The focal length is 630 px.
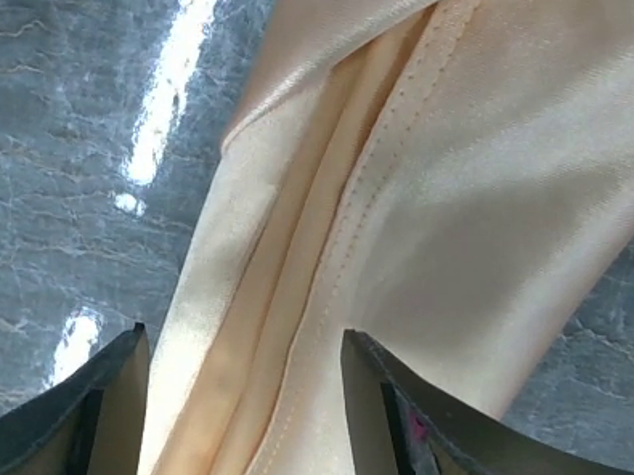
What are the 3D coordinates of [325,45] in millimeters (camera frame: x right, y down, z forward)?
(1, -38, 128)

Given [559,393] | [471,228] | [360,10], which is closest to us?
[360,10]

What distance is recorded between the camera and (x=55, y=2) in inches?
5.82

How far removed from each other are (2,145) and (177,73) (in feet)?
0.181

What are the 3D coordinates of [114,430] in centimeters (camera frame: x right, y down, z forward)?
(-3.5, 3.4, 10.6)

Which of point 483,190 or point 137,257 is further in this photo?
point 137,257

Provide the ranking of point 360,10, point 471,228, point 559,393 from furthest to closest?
point 559,393 → point 471,228 → point 360,10

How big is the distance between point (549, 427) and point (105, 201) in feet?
0.447

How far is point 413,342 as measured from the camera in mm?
156

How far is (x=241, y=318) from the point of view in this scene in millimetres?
162

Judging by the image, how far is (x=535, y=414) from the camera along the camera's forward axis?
0.175m

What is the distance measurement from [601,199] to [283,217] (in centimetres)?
6.9

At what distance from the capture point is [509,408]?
0.176 metres

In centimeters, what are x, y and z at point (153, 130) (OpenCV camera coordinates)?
(-4.2, -2.7, 15.8)

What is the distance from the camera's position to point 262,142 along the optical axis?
144 millimetres

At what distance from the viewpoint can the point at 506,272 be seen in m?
0.147

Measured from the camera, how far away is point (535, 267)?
14.6 centimetres

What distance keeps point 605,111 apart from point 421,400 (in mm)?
73

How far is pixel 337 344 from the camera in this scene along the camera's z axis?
159 millimetres

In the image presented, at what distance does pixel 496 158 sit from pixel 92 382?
0.094 meters

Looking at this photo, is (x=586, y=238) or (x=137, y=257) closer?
(x=586, y=238)

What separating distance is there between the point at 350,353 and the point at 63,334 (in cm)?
9.8
